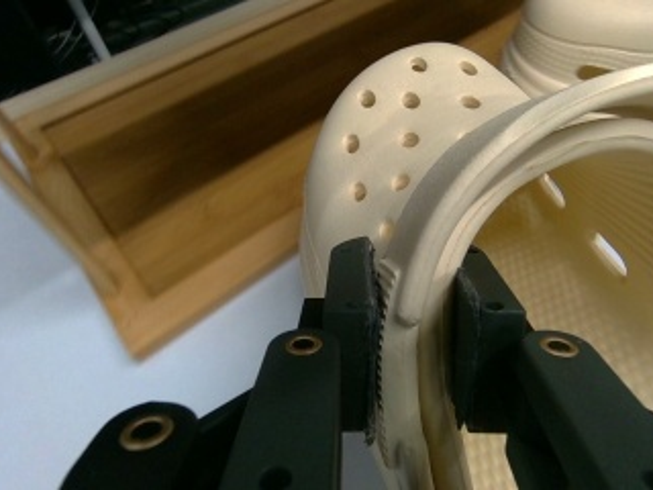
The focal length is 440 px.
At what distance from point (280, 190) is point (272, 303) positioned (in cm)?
7.2

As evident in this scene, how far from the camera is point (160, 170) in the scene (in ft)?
0.939

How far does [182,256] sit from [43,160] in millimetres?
134

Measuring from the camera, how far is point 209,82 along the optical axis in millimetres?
342

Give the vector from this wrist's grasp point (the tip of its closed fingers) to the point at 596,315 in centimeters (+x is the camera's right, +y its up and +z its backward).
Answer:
(8.0, -1.8, -4.2)

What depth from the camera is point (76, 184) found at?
0.283 metres

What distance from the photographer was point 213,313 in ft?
0.737

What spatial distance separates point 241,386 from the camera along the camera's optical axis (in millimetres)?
201

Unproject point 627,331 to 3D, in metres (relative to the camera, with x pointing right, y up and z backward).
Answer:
(0.105, -0.030, -0.145)

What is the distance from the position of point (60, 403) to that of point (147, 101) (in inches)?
8.54

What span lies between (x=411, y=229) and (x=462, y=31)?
0.329 metres

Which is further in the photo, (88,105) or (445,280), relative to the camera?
(88,105)

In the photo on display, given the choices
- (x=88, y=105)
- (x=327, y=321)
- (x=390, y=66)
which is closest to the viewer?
(x=327, y=321)

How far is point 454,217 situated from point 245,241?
0.565 ft

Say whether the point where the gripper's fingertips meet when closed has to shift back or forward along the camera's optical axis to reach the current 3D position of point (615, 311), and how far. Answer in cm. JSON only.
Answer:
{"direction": "forward", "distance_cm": 3.9}

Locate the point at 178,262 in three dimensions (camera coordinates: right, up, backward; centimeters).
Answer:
(-7.7, -0.9, -24.0)

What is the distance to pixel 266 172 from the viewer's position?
27.4cm

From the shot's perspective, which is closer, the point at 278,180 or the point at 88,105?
the point at 278,180

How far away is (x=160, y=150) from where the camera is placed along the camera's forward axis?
29.8 centimetres

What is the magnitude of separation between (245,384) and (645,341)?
15.9 cm

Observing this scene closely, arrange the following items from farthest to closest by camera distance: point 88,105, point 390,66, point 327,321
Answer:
1. point 88,105
2. point 390,66
3. point 327,321

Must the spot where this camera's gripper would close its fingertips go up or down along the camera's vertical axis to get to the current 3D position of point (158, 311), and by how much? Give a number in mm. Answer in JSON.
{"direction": "down", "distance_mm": 24}

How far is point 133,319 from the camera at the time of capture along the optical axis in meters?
0.219

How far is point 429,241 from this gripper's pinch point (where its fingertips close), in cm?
3.3

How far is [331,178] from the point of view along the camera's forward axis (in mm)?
155

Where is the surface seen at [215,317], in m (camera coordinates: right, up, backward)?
(-0.054, -0.036, -0.223)
